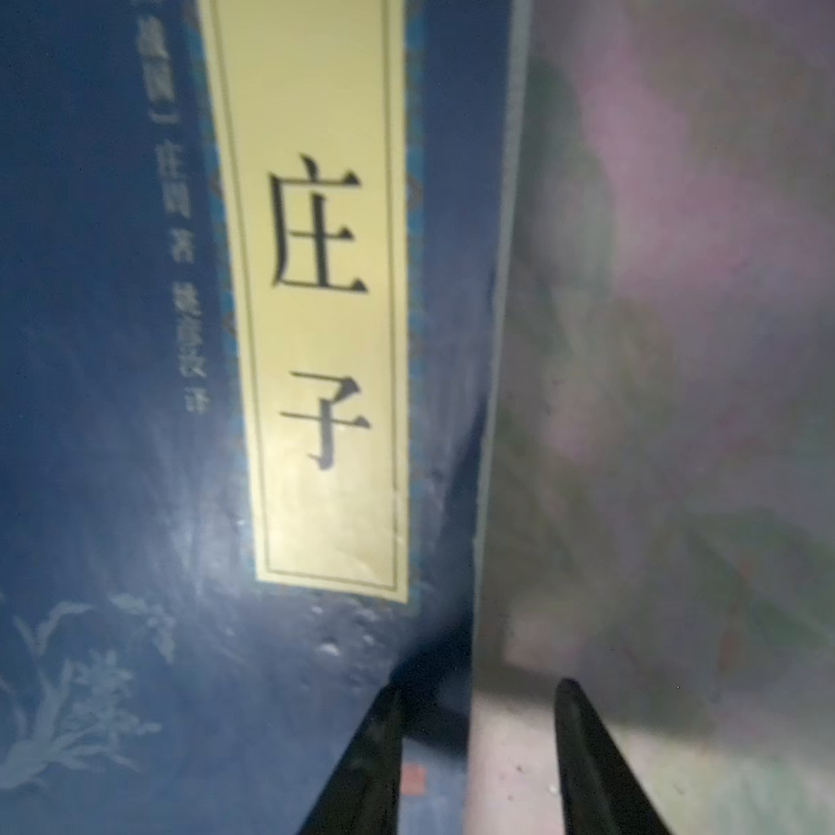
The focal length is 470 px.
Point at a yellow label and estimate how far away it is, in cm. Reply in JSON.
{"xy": [306, 62], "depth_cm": 6.5}
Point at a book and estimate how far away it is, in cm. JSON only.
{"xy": [149, 218], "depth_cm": 7.3}
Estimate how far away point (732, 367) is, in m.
0.080
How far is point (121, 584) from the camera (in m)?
0.093
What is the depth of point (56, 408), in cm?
8.4
